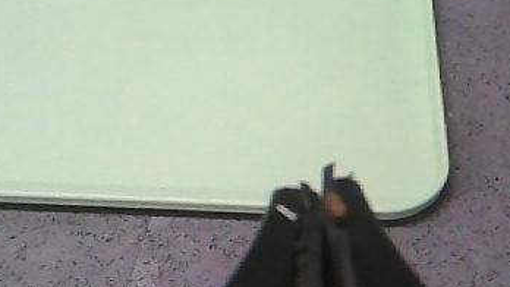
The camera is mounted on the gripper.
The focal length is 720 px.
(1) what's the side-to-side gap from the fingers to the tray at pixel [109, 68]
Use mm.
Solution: 125 left
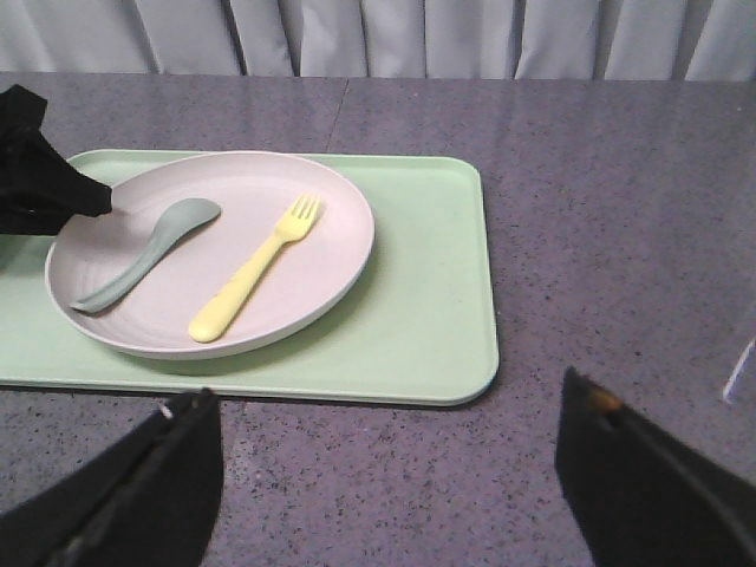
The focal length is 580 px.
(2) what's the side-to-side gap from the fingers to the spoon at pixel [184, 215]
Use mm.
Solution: 153 left
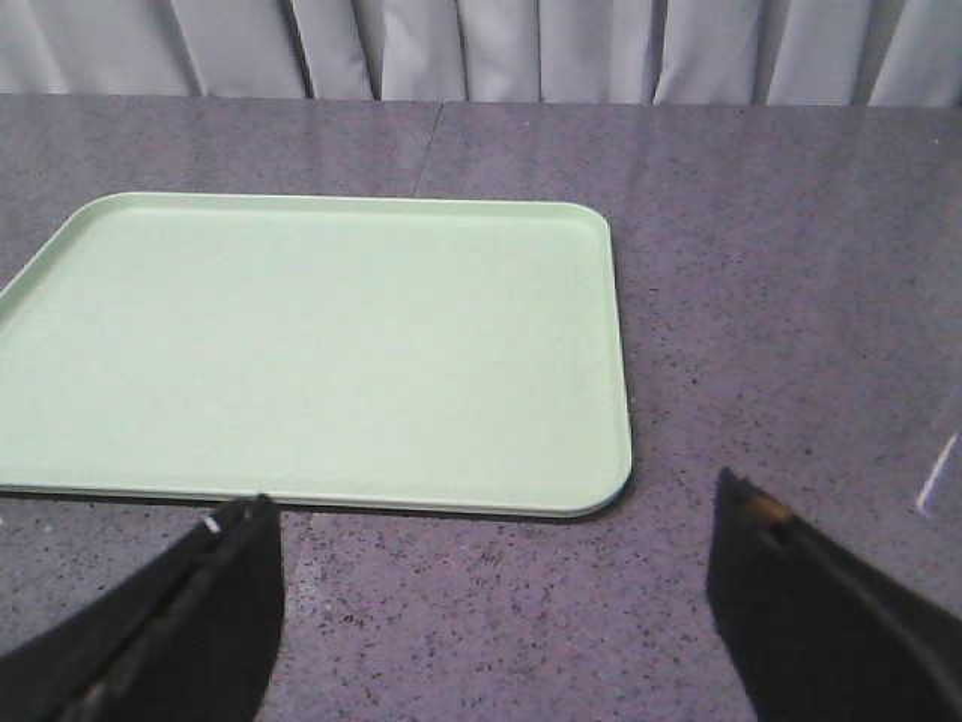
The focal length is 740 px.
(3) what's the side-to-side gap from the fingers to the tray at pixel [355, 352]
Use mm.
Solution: 74 left
